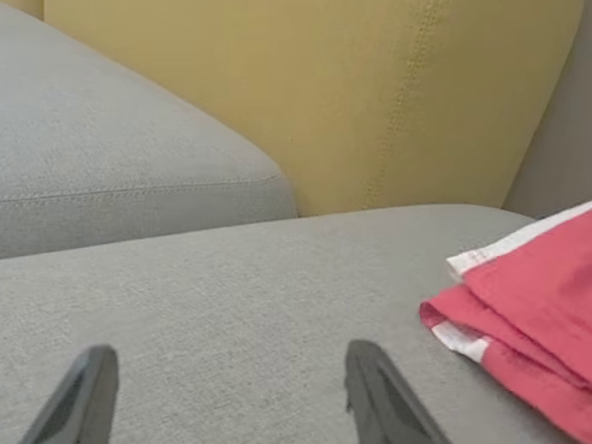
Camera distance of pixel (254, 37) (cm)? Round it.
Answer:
83 cm
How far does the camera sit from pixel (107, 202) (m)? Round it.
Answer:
0.55 m
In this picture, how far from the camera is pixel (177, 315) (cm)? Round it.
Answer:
29 cm
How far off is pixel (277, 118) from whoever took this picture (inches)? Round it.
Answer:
31 in
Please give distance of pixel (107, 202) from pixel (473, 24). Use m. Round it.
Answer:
0.42 m
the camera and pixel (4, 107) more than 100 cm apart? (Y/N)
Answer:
N
